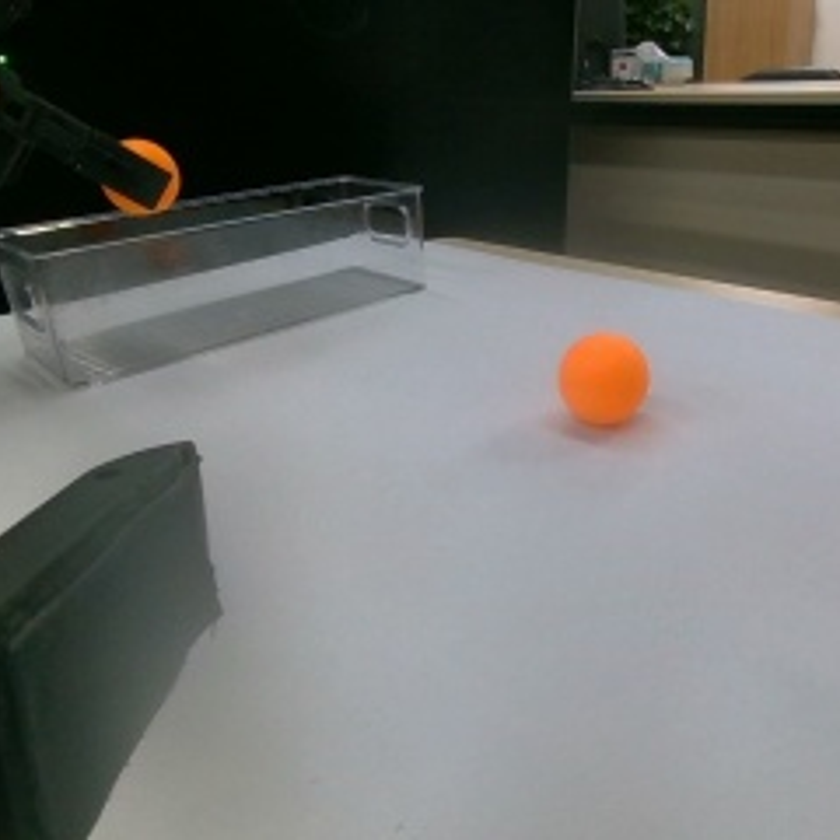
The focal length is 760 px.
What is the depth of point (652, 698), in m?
0.193
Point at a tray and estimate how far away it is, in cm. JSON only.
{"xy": [211, 285], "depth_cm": 43.7}
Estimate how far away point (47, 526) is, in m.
0.067
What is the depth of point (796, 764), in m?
0.173
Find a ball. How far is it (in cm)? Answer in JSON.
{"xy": [603, 383], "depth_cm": 31.7}
